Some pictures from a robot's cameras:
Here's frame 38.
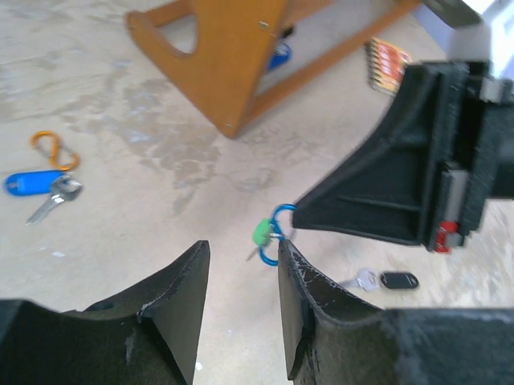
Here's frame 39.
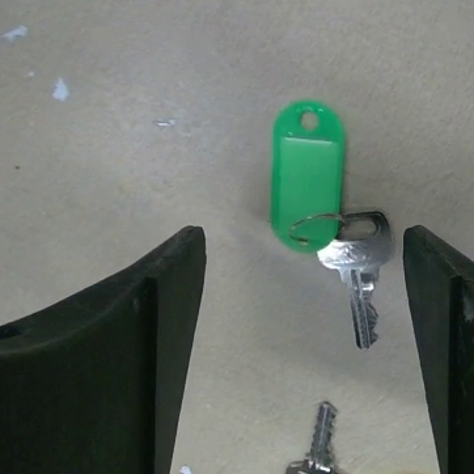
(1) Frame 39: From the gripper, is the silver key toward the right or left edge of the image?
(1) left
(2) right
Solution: (2) right
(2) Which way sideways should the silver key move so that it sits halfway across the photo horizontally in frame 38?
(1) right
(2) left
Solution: (1) right
